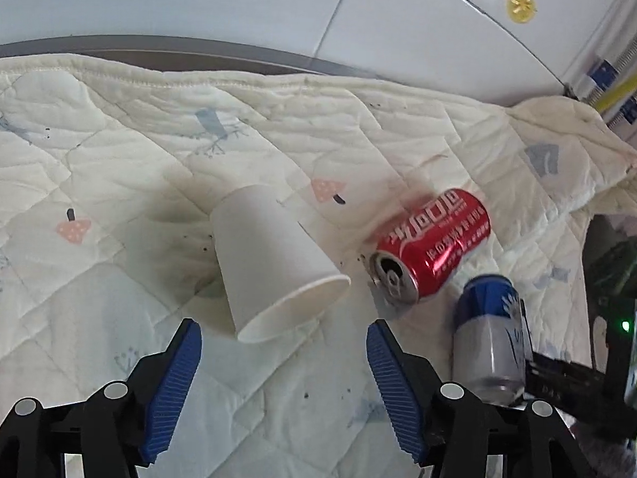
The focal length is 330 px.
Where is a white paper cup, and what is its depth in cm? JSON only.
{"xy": [277, 265], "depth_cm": 17.6}
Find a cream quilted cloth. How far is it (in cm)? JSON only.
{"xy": [78, 196], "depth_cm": 21.4}
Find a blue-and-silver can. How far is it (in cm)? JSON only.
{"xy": [488, 335], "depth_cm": 22.0}
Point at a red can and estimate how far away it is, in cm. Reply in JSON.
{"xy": [434, 239], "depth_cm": 23.2}
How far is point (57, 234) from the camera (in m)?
0.198
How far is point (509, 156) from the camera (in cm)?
28.8
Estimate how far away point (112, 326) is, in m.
0.183
